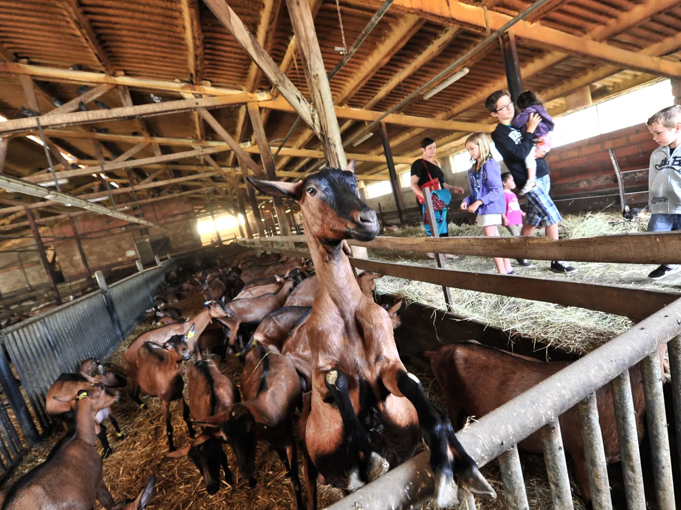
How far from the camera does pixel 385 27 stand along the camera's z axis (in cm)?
602

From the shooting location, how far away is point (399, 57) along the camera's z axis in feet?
23.6

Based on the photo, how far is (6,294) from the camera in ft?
60.2

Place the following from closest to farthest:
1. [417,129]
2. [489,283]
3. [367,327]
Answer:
[367,327] → [489,283] → [417,129]

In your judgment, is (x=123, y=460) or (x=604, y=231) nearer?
(x=123, y=460)

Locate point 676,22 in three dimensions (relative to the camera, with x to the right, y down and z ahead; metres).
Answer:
(7.12, -4.91, 6.78)

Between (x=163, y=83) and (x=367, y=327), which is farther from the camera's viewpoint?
(x=163, y=83)

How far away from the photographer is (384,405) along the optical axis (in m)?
1.71

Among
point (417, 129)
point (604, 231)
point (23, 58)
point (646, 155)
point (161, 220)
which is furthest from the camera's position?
point (161, 220)

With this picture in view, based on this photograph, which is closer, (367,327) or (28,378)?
(367,327)

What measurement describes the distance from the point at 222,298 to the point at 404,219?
5956mm

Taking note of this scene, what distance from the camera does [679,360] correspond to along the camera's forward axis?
1098 millimetres

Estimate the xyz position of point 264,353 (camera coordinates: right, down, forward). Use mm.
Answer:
(-773, 1032, 3611)

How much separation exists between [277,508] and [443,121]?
1182cm

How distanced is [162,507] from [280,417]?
3.82ft

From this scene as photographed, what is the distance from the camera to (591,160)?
10.2 meters

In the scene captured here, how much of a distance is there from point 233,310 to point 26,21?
587 centimetres

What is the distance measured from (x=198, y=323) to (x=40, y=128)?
500cm

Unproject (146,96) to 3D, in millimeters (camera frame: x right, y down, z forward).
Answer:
(-5364, -4422, 9894)

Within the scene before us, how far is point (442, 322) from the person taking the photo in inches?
126

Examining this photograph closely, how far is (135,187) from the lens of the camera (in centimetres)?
1544

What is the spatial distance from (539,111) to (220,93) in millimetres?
7123

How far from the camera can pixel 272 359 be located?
11.2ft
